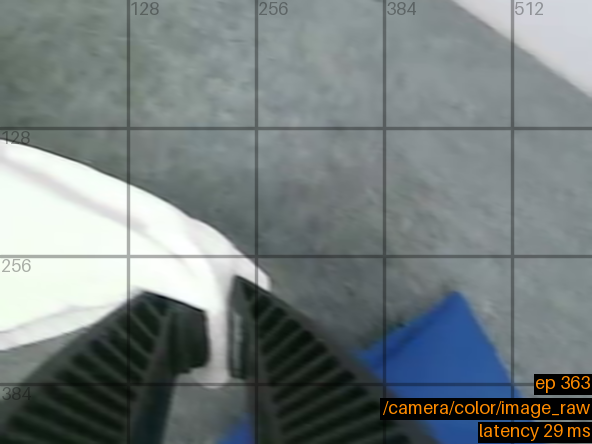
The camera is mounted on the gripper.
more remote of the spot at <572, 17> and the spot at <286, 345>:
spot at <572, 17>
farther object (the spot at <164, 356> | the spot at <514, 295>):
spot at <514, 295>
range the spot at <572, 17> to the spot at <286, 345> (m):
0.44
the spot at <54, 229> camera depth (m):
0.14
